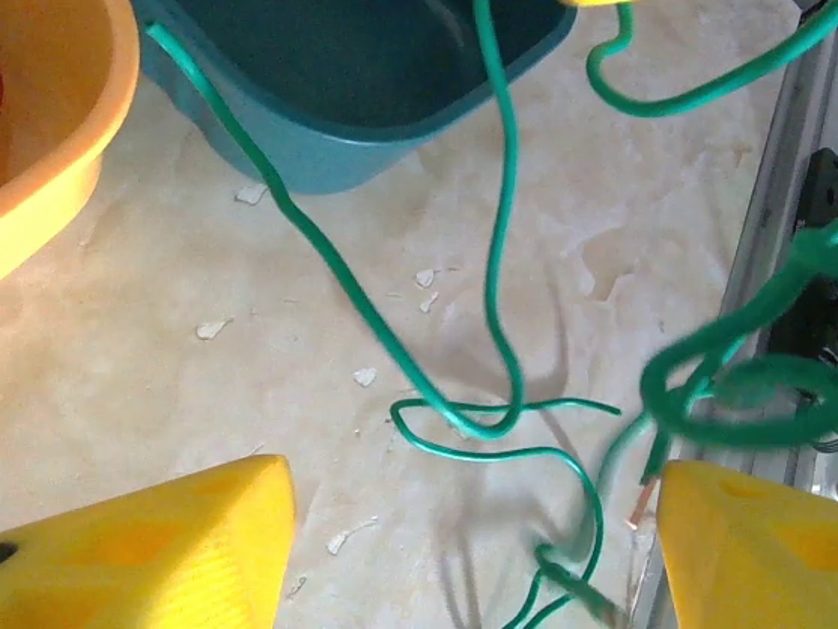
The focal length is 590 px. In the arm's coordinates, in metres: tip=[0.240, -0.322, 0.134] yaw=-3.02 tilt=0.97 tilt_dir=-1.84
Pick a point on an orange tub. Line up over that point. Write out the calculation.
Orange tub: at (68, 27)
Where the gripper would land: (296, 509)
Error right in the image ≈ -0.089 m
Error up in the image ≈ 0.120 m
Image right, in the arm's axes = (cos(yaw), sin(yaw)) = (cos(-3.02), sin(-3.02)) = (-0.993, -0.121)
Image up, in the arm's axes = (-sin(yaw), cos(yaw)) = (0.121, -0.993)
Move = error right * image right + error up * image up = -0.089 * (-0.993, -0.121) + 0.120 * (0.121, -0.993) = (0.103, -0.108) m
Goal = tip + move = (0.240, -0.322) + (0.103, -0.108) = (0.343, -0.430) m
Length of the move = sqrt(0.103^2 + (-0.108)^2) = 0.149 m
Lined up to begin with (within 0.02 m)? 0.149 >= 0.02, so no
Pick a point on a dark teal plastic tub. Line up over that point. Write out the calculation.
Dark teal plastic tub: at (325, 18)
Where the gripper would land: (296, 509)
Error right in the image ≈ -0.015 m, after correcting for the viewing angle (in raw pixels, the point is right of the landing spot)
Error up in the image ≈ 0.192 m
Image right, in the arm's axes = (cos(yaw), sin(yaw)) = (cos(-3.02), sin(-3.02)) = (-0.993, -0.121)
Image up, in the arm's axes = (-sin(yaw), cos(yaw)) = (0.121, -0.993)
Move = error right * image right + error up * image up = -0.015 * (-0.993, -0.121) + 0.192 * (0.121, -0.993) = (0.038, -0.189) m
Goal = tip + move = (0.240, -0.322) + (0.038, -0.189) = (0.278, -0.511) m
Length of the move = sqrt(0.038^2 + (-0.189)^2) = 0.193 m
Lined up to begin with (within 0.02 m)? 0.193 >= 0.02, so no
